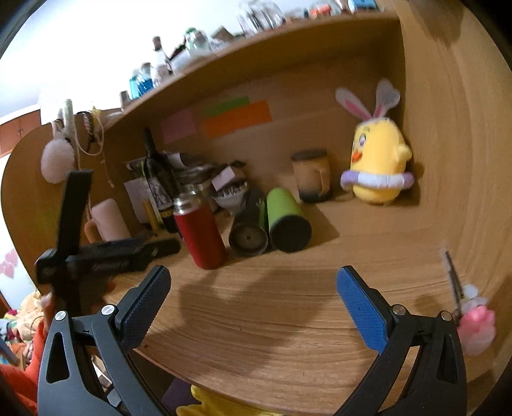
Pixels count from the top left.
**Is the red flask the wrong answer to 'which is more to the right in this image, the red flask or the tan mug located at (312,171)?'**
yes

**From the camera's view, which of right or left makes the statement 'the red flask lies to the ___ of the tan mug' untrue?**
right

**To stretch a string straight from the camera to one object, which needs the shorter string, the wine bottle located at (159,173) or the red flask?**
the red flask

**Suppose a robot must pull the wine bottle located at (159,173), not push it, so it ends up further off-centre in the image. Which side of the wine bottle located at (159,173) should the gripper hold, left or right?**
left

